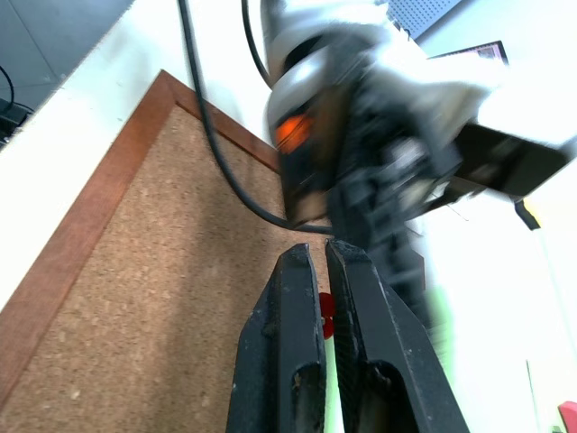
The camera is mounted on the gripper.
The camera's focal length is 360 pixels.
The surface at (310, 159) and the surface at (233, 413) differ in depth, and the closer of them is the surface at (233, 413).
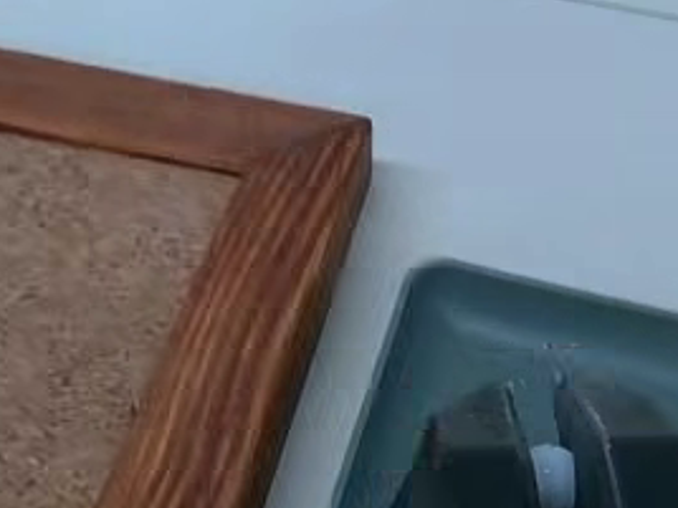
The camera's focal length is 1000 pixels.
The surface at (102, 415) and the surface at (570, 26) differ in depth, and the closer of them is the surface at (102, 415).
